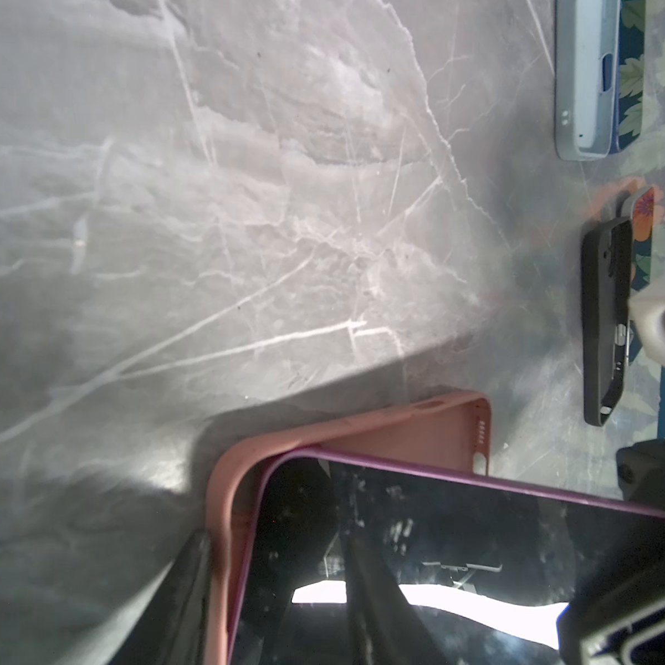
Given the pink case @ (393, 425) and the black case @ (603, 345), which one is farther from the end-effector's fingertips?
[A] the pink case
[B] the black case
[B]
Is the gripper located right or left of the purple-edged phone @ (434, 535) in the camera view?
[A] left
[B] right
[A]
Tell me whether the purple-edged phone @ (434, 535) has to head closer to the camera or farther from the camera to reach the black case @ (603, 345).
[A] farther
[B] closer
[A]
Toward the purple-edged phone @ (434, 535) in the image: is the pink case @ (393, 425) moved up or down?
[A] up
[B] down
[B]
